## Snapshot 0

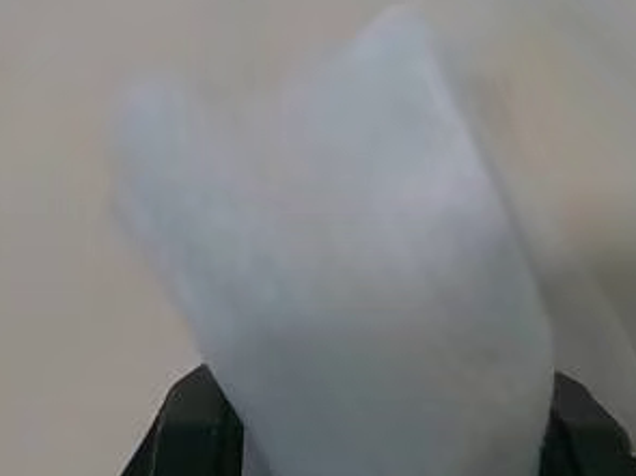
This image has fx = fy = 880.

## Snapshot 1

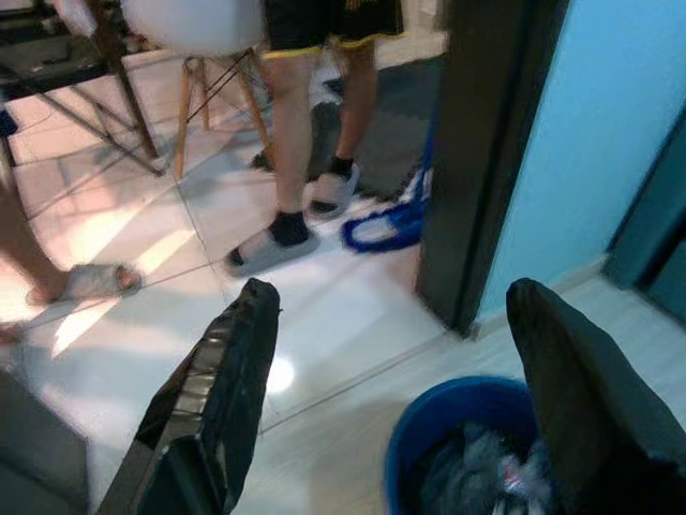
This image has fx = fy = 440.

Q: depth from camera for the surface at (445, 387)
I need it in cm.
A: 61 cm.
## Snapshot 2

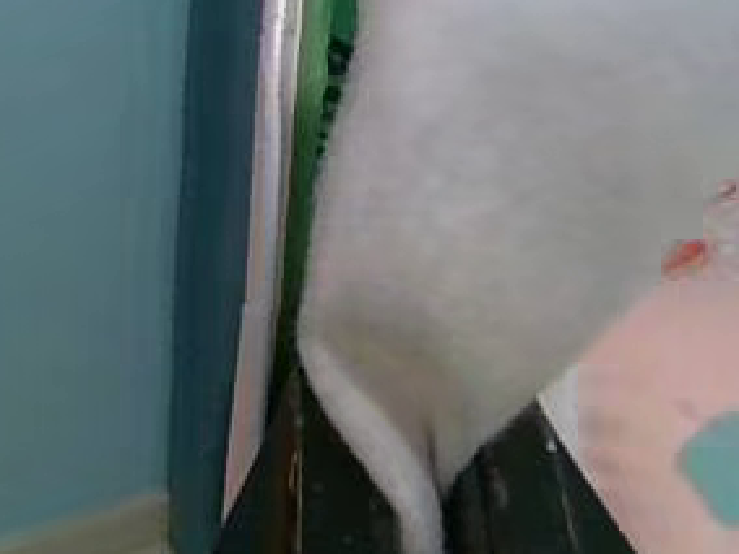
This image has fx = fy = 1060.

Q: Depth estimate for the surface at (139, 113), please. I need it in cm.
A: 84 cm.
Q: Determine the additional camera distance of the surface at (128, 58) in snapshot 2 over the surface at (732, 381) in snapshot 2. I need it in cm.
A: 24 cm.
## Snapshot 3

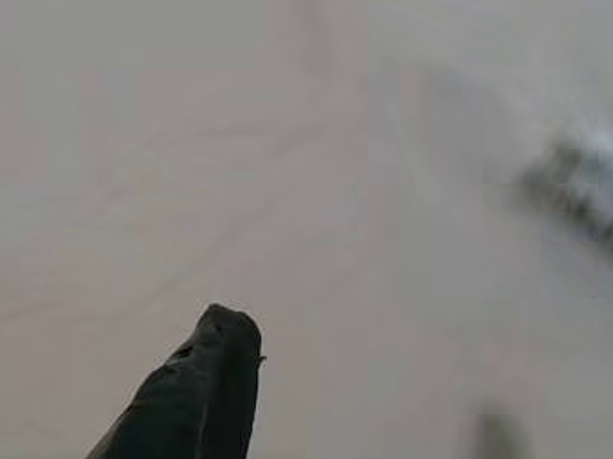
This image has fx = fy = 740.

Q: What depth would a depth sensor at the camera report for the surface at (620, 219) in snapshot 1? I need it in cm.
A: 101 cm.
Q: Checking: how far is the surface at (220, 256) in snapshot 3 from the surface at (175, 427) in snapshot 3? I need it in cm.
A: 13 cm.
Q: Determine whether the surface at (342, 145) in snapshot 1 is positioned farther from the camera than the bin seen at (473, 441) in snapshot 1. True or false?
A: True.
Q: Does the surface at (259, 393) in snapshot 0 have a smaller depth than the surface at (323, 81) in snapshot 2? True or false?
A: True.
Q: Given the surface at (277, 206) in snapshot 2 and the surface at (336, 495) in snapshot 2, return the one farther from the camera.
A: The surface at (277, 206) in snapshot 2.
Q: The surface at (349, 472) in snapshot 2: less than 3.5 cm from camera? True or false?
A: False.
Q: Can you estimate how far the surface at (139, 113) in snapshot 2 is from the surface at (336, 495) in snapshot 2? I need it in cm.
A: 81 cm.
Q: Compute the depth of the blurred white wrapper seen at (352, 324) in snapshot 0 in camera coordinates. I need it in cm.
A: 8 cm.
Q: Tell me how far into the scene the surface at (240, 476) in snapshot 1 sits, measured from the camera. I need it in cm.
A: 8 cm.
